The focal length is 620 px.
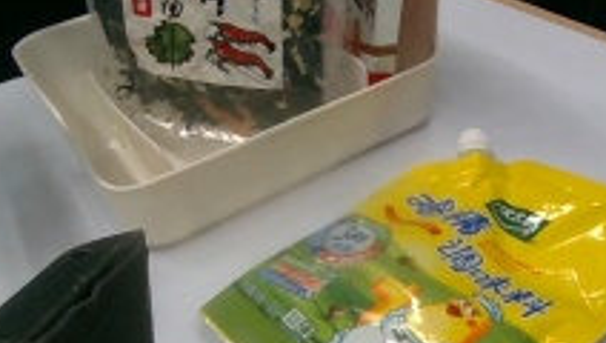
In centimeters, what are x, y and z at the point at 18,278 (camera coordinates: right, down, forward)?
(-16.0, 6.1, 35.2)

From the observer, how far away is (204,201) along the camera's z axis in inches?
13.55

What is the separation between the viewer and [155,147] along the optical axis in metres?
0.423

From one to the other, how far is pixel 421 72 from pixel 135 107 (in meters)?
0.185

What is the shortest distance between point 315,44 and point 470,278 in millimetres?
159

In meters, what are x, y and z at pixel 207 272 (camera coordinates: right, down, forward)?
(-0.051, 0.055, 0.333)

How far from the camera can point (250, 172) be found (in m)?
0.350

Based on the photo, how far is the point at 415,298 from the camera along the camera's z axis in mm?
266

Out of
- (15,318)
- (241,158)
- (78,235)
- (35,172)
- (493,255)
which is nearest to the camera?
(15,318)

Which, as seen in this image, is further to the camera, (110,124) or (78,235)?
(110,124)

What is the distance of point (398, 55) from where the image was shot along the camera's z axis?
1.346 ft

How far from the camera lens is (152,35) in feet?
1.253

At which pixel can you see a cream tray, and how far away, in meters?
(272, 155), 0.353 meters

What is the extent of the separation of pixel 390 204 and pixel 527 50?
0.229 meters

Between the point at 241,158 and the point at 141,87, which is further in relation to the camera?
the point at 141,87

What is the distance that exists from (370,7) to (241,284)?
0.566ft

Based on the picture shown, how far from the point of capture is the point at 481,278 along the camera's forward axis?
280mm

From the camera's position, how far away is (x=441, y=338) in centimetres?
24.9
